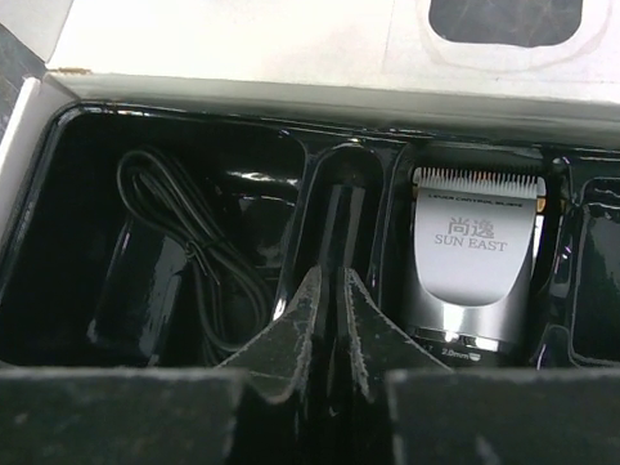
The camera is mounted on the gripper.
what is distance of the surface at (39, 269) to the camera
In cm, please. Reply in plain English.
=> The range from the camera to the surface at (39, 269) is 19.7 centimeters.
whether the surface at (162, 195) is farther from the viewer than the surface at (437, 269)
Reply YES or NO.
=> YES
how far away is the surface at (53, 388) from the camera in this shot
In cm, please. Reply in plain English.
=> The estimated depth of the surface at (53, 388) from the camera is 3.5 centimeters.
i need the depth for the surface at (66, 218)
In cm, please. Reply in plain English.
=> From the lens, the surface at (66, 218) is about 20.3 centimeters away.
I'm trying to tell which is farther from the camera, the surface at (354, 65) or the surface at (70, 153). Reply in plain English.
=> For the surface at (354, 65) versus the surface at (70, 153), the deeper object is the surface at (70, 153).
